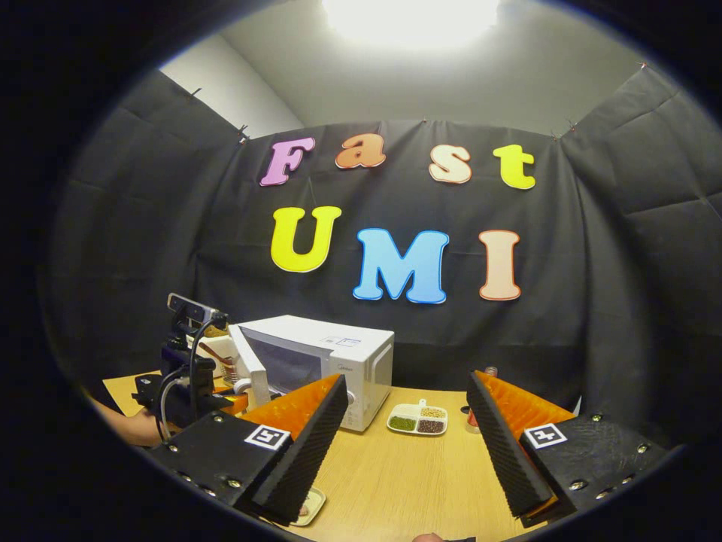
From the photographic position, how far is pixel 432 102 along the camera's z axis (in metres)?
1.720

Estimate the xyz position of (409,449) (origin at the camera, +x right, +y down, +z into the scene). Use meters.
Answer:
(0.082, 0.450, 0.388)

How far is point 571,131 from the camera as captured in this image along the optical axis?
0.584m

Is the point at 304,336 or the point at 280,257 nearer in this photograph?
the point at 304,336

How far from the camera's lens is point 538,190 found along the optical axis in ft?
2.430

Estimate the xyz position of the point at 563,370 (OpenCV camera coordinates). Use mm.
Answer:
(734, 433, 585)

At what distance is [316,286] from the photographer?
0.968 m

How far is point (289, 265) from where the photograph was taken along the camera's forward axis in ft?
3.295

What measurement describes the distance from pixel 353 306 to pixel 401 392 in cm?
40.2

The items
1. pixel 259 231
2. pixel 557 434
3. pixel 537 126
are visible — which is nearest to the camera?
pixel 557 434

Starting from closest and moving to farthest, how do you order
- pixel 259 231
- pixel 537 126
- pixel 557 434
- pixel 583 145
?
pixel 557 434 → pixel 583 145 → pixel 259 231 → pixel 537 126

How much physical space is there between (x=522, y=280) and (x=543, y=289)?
0.302ft

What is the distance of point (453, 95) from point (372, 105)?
2.735 ft

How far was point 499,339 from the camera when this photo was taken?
2.393 feet

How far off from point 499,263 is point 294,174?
40.50 inches

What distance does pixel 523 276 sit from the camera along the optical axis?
73.5 cm

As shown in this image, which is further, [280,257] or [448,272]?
[280,257]

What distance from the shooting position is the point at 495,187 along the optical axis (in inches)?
31.82

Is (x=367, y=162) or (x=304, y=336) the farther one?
(x=367, y=162)

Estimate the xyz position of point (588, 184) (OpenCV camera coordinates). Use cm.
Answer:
(83.8, -39.6, 54.9)

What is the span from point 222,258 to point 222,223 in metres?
0.216

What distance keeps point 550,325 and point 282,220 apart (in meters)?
1.209

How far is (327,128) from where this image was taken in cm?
107.9
